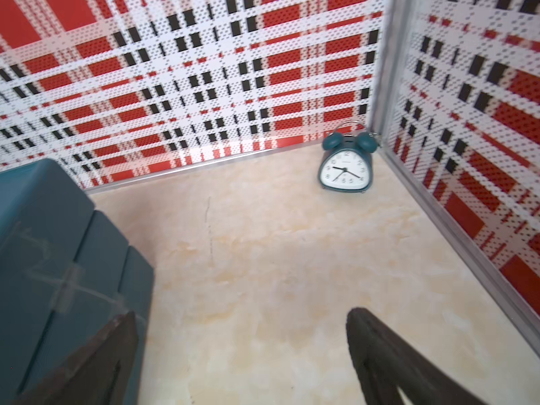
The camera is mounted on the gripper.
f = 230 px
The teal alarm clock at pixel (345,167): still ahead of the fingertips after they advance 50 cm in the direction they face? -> no
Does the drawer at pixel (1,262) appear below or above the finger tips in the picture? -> above
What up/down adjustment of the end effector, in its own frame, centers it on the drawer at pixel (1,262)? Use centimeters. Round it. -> 2 cm down
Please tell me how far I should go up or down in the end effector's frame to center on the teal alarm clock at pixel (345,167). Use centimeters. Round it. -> 4 cm down
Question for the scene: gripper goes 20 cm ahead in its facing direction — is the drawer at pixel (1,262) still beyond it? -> no
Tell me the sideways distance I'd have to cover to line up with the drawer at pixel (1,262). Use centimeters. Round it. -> 17 cm left
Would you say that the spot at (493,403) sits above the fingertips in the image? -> no
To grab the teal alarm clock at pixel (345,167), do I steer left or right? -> right
